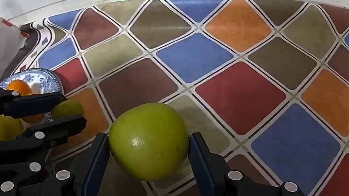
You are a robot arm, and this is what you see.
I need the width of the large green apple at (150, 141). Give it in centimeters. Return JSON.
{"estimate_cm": 4.7}
